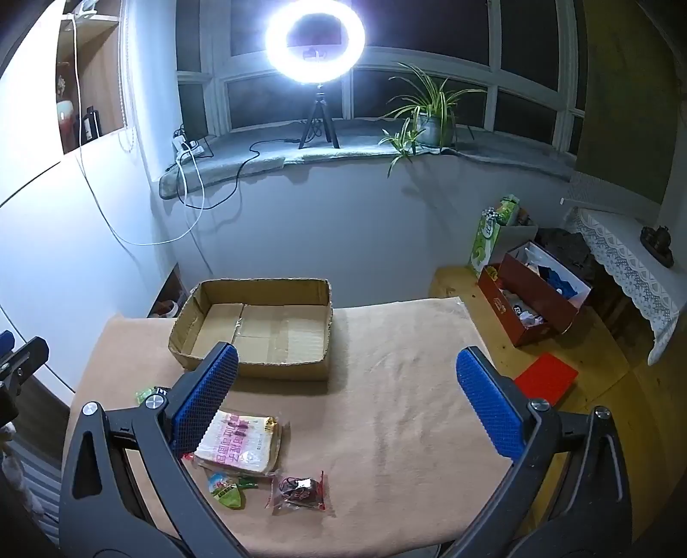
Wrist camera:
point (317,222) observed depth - 80.4 cm
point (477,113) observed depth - 125.6 cm
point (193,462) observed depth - 24.5 cm
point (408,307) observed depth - 48.3 cm
